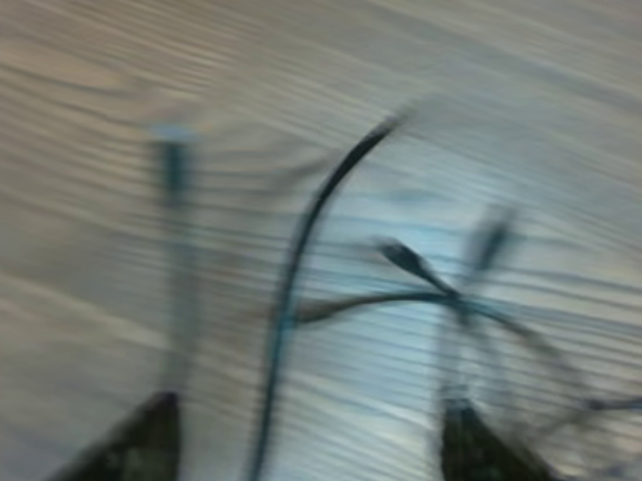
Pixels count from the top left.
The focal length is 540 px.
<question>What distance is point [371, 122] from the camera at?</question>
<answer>11.8 inches</answer>
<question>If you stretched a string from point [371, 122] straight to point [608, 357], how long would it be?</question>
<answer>7.4 inches</answer>
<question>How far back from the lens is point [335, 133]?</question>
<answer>11.7 inches</answer>
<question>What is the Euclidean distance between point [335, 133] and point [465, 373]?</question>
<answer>5.9 inches</answer>
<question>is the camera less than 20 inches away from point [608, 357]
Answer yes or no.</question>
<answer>yes</answer>
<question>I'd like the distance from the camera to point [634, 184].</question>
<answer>12.0 inches</answer>
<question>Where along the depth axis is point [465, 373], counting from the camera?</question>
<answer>11.6 inches</answer>
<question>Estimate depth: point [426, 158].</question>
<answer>11.8 inches</answer>
